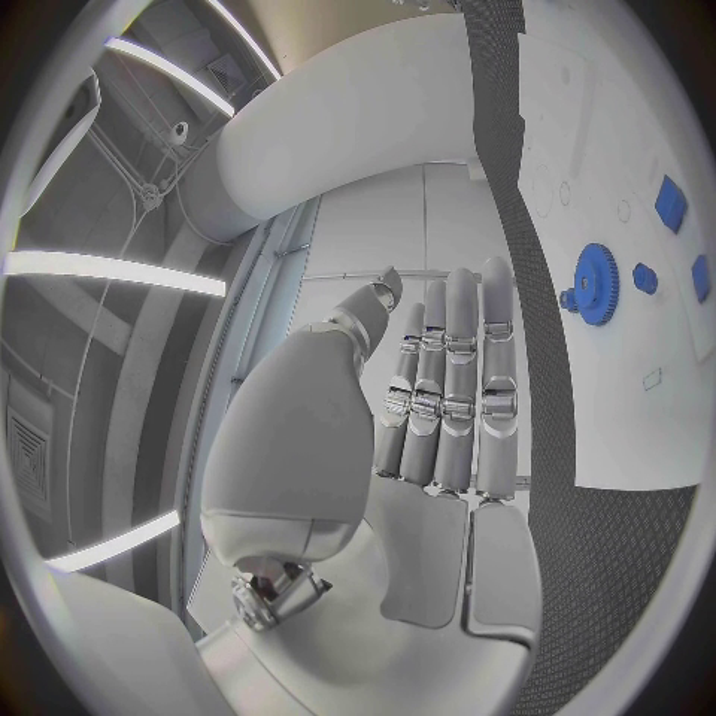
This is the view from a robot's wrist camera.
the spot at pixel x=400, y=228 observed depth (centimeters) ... 128
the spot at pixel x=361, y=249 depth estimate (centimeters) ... 134
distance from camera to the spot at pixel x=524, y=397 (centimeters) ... 77
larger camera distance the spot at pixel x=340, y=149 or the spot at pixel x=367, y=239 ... spot at pixel x=367, y=239
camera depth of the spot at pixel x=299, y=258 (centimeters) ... 210
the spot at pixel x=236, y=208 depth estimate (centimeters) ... 138
